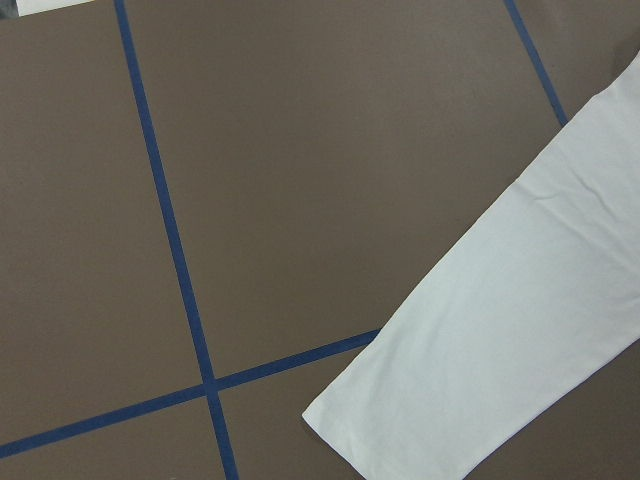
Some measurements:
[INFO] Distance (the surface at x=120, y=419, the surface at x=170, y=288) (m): 0.114
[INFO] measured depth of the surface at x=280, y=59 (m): 0.470
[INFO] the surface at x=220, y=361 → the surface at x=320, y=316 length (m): 0.094
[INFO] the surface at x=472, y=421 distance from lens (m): 0.399
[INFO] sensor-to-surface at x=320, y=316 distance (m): 0.413
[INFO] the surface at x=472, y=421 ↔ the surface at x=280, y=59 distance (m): 0.386
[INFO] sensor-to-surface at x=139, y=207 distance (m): 0.426
